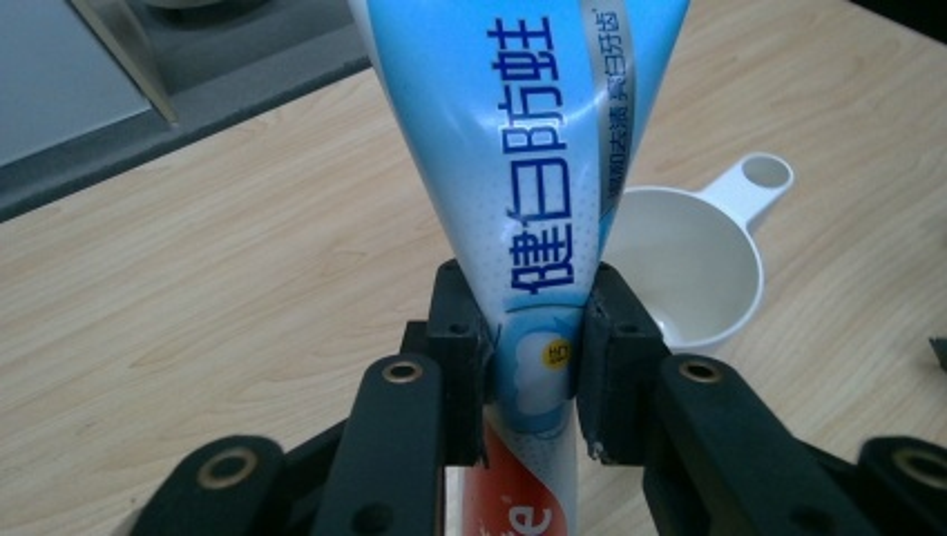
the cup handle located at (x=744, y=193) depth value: 8.0 in.
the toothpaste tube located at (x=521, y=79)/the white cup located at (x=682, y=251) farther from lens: The white cup.
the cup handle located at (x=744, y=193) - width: 0.9 in.
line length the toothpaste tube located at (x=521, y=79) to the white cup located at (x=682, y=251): 7.0 in.
